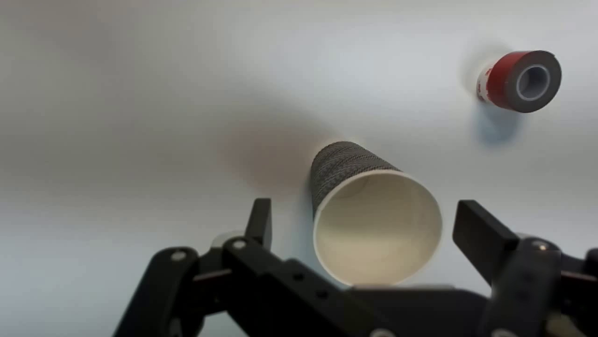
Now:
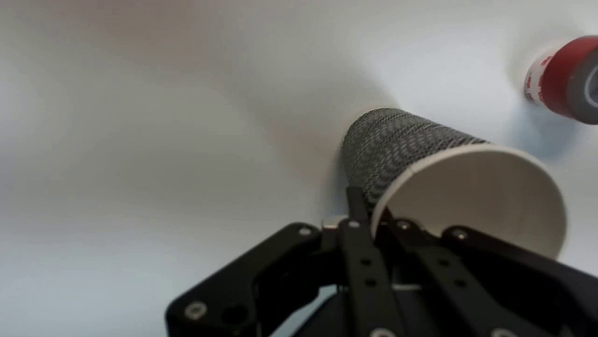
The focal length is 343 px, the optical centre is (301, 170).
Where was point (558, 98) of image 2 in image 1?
[501, 98]
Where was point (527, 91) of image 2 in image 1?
[479, 94]
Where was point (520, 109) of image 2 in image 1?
[476, 107]
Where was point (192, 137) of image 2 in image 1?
[229, 157]
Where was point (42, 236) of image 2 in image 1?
[105, 255]
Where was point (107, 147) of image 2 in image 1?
[161, 173]
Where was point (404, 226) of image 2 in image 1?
on the gripper
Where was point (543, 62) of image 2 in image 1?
[486, 73]
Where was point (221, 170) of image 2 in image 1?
[254, 181]
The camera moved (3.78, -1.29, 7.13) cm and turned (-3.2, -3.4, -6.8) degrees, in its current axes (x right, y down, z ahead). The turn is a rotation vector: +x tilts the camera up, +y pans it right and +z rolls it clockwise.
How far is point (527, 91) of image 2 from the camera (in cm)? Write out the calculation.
Match in image 1: (479, 94)
Lens distortion: small
With the camera's turn undone = (479, 94) rotated by (3.2, 3.4, 6.8) degrees = (518, 95)
Shift in x = 518 − 527 = -9 px, too small to triangulate
Depth ≈ 25.0 cm
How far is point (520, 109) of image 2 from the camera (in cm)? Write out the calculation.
Match in image 1: (476, 107)
Lens distortion: small
With the camera's turn undone = (476, 107) rotated by (3.2, 3.4, 6.8) degrees = (512, 108)
Shift in x = 512 − 520 = -8 px, too small to triangulate
Depth ≈ 25.9 cm
